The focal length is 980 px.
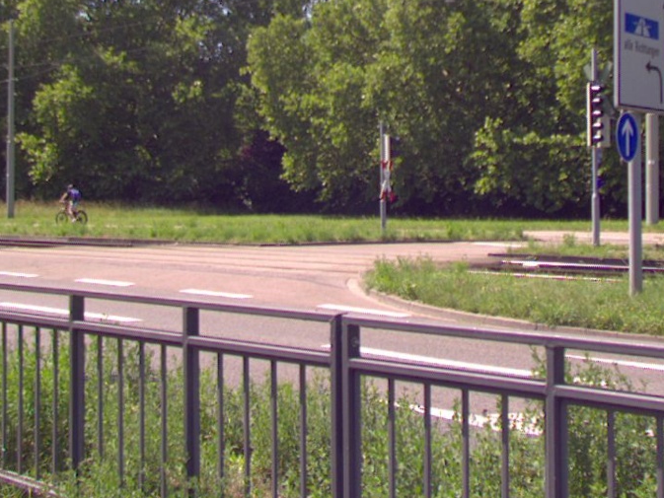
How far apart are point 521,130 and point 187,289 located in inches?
1329

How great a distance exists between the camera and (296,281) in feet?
57.3

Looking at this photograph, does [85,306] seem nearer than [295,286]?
Yes

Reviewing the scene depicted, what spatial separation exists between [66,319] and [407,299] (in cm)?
468

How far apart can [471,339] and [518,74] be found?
144ft

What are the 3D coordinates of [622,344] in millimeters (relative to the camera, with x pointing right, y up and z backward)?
(3115, -992, -10788)

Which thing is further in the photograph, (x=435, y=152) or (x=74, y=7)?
(x=74, y=7)

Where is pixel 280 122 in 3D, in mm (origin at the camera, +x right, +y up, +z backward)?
(-2782, 6510, -51924)

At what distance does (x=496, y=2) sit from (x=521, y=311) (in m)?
35.4

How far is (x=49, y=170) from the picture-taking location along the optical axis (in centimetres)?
6043

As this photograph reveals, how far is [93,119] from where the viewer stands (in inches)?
2341

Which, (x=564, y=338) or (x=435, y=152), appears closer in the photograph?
(x=564, y=338)

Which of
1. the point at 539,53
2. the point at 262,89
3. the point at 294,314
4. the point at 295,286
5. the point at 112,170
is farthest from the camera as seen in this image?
the point at 112,170

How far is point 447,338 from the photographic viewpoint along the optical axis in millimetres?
11187

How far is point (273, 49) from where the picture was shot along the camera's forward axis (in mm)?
52388

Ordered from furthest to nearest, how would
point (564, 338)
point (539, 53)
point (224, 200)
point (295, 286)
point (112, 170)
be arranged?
1. point (224, 200)
2. point (112, 170)
3. point (539, 53)
4. point (295, 286)
5. point (564, 338)

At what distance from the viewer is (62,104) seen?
58373 mm

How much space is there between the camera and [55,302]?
14790 millimetres

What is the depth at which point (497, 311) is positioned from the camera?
41.1 ft

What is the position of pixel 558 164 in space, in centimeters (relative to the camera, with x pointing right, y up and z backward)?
(987, 361, -4297)

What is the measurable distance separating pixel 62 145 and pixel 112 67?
20.2ft

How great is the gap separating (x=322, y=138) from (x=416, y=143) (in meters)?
5.68

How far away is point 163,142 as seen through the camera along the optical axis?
2425 inches
